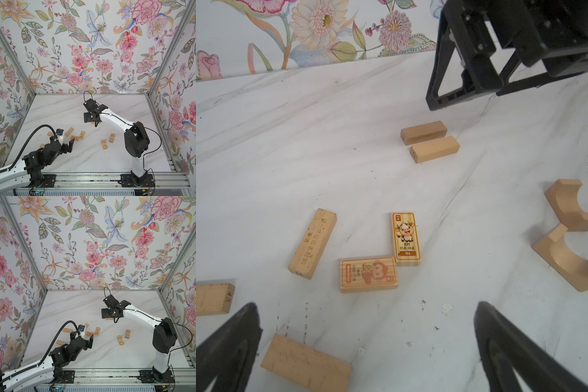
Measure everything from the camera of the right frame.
1. How far off is the plain bar at (306, 366) from the fingertips in each gripper direction?
a) right: 0.051 m, up: 0.124 m, forward: 0.045 m b) left: 0.051 m, down: 0.124 m, forward: 0.045 m c) left: 0.051 m, up: 0.124 m, forward: 0.045 m d) right: 0.051 m, down: 0.124 m, forward: 0.045 m
b
2. Is the Ox block at (407, 239) sitting left or right of the fingertips?
a) right b) left
a
3. Looking at the image, how far left or right of the fingertips is the printed Monkey block at (368, 273), in metres?
Right: 0.003 m
4. After going 0.06 m forward, am I still short of the printed Monkey block at (368, 273)?
a) Yes b) No
a
